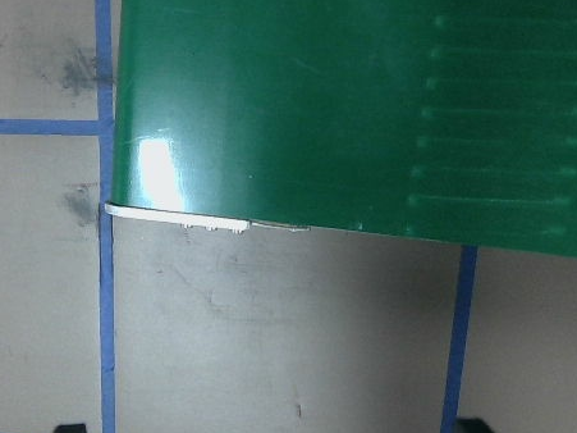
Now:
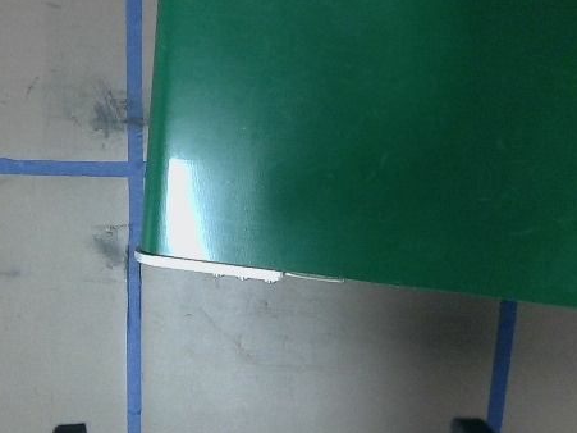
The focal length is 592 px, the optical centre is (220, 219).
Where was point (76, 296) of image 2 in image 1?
[48, 255]
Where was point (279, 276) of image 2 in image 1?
[247, 226]
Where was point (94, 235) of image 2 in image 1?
[65, 193]
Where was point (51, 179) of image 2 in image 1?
[22, 138]
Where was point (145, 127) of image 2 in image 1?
[114, 84]
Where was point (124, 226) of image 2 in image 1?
[95, 184]
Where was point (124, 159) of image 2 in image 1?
[95, 118]
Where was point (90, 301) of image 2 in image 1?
[62, 260]
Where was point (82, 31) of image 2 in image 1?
out of view
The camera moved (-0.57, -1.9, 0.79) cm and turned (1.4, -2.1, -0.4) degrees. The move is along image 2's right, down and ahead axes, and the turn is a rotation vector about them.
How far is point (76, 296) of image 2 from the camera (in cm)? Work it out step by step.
Match in image 1: (48, 255)
Lens distortion: small
Without the rotation = (48, 255) rotated by (-1.4, 2.1, 0.4) degrees = (71, 268)
Parallax in y = 268 − 296 = -28 px
Pixels from centre = 268 − 219 = 49 px
Depth = (focal length × move down − pixels from centre × move ahead) ÷ parallax = (592 × (-1.9) − 49 × 0.79) ÷ (-28) = (-1124.8 − 38.71) ÷ (-28) = -1163.51 ÷ (-28) = 41.6 cm
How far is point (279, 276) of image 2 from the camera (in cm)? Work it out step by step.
Match in image 1: (247, 226)
Lens distortion: small
Without the rotation = (247, 226) rotated by (-1.4, 2.1, 0.4) degrees = (269, 241)
Parallax in y = 241 − 276 = -35 px
Pixels from centre = 241 − 219 = 22 px
Depth = (focal length × move down − pixels from centre × move ahead) ÷ parallax = (592 × (-1.9) − 22 × 0.79) ÷ (-35) = (-1124.8 − 17.38) ÷ (-35) = -1142.18 ÷ (-35) = 32.6 cm
